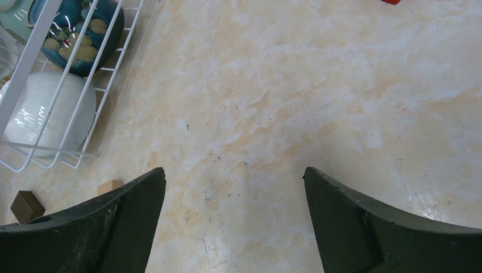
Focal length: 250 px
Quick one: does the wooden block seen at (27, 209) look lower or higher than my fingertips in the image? The wooden block seen at (27, 209) is lower in the image.
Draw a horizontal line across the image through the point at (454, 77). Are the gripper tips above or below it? In the image, the gripper tips are below the point at (454, 77).
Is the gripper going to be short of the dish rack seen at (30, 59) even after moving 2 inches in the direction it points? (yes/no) yes
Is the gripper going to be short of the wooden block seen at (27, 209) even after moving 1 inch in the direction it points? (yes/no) yes
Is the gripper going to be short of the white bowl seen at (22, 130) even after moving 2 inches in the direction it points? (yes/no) yes
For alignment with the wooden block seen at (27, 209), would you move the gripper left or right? Should be left.
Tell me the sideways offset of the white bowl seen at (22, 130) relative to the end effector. Estimate: 9 inches left.
